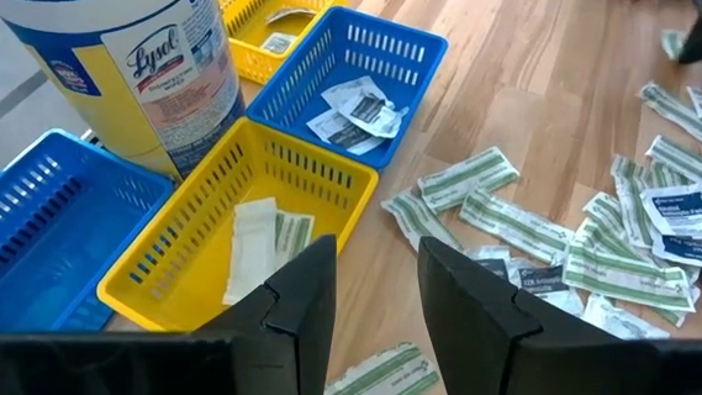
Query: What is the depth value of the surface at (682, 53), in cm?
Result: 38.4
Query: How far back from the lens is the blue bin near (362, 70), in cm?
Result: 39.3
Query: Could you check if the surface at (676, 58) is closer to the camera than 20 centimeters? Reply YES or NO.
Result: NO
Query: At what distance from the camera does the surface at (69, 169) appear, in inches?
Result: 11.9
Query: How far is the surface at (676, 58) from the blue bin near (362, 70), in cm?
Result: 33.4
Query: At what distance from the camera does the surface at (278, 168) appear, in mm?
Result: 315
